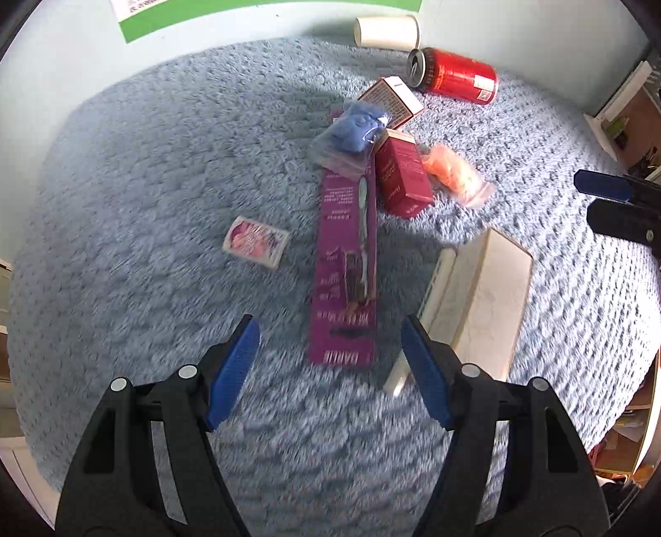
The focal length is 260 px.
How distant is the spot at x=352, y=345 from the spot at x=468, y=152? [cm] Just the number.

23.3

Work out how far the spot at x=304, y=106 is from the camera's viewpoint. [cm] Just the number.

23.2

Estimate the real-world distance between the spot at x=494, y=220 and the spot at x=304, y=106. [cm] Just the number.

22.4

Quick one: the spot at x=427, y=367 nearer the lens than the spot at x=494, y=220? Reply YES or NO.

YES.

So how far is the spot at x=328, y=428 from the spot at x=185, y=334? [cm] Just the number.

11.8

